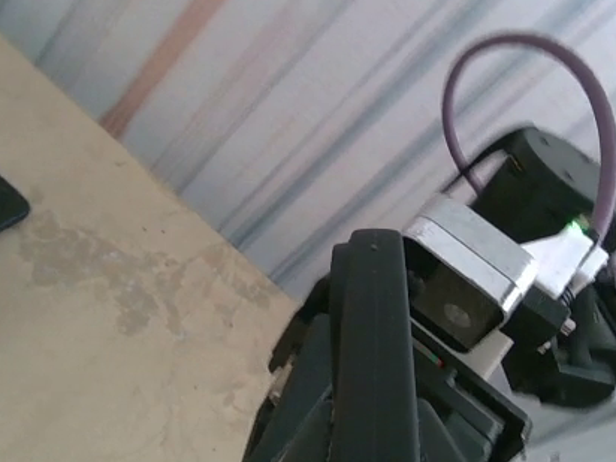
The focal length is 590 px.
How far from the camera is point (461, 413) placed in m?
0.207

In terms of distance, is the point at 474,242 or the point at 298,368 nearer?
the point at 474,242

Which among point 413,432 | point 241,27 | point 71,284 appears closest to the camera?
point 413,432

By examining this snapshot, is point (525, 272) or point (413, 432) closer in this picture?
point (413, 432)

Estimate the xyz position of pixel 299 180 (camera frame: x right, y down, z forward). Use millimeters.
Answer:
(-9, -66, 757)

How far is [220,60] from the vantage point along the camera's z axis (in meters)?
0.715

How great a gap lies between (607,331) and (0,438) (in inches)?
15.59

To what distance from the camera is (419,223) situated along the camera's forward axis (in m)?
0.177

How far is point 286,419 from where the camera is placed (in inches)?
7.65

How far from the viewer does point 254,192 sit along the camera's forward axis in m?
0.779

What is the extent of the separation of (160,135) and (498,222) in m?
0.596

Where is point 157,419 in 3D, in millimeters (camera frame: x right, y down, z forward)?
(-126, 160, 507)

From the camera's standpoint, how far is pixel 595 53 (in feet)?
2.008

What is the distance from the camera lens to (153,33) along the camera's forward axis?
2.366 ft

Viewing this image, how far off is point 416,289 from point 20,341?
387 mm

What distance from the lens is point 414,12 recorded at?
64.1 centimetres

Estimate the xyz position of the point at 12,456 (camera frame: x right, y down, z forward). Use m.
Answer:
(-0.200, 0.153, 0.413)

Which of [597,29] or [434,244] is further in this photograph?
[597,29]

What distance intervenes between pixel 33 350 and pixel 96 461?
0.099 meters

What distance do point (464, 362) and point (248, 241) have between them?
606 mm

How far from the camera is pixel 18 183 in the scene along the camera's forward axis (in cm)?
57.3

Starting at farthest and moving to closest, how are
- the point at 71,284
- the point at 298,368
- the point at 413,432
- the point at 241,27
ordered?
1. the point at 241,27
2. the point at 71,284
3. the point at 298,368
4. the point at 413,432

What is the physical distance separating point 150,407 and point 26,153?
0.937ft
